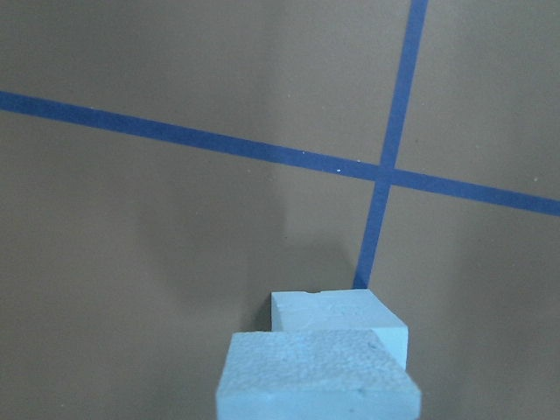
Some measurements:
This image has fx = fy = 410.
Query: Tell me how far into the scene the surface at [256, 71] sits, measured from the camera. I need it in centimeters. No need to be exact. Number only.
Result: 23
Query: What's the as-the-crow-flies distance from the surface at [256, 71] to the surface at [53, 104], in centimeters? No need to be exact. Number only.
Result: 11
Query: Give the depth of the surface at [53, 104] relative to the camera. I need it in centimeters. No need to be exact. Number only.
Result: 22
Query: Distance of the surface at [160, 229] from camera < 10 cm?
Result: No.
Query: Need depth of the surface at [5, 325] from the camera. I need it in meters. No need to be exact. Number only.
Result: 0.23
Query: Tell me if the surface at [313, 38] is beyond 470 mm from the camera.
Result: No.
